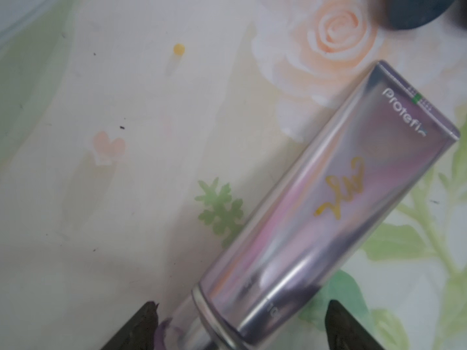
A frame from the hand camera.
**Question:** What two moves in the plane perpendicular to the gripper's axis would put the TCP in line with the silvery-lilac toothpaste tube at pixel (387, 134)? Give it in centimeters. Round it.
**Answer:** 6 centimeters to the right and 7 centimeters up.

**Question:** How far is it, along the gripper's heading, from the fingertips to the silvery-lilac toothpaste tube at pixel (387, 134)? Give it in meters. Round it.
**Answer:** 0.03 meters.

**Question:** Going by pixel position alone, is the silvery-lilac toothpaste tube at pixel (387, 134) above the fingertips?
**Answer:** Yes.

